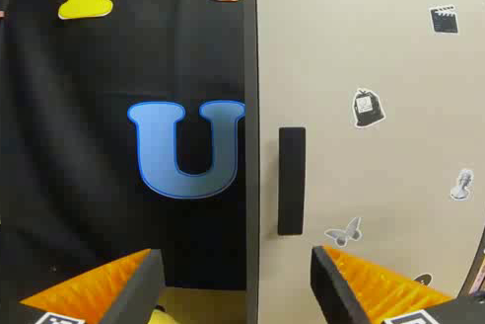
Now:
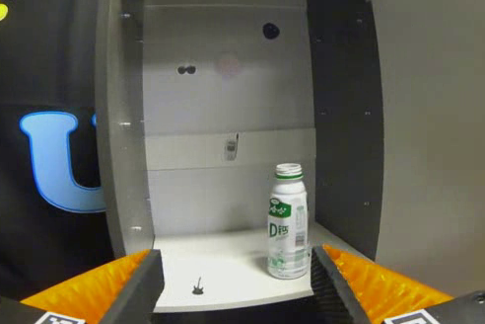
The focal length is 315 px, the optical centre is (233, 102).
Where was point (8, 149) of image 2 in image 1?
[114, 137]
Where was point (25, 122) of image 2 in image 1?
[132, 112]
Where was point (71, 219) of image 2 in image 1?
[175, 205]
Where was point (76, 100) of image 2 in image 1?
[185, 91]
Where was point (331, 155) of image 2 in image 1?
hidden
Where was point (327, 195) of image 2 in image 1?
hidden
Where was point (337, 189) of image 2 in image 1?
hidden
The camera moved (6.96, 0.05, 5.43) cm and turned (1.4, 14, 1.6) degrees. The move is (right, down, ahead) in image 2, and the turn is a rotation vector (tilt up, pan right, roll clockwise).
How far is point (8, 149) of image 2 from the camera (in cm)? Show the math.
In image 1: (114, 137)
Lens distortion: too large to triangulate
Depth by eye ~ 66.0 cm
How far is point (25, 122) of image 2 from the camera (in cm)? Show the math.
In image 1: (132, 112)
Lens distortion: too large to triangulate
Depth by eye ~ 68.3 cm
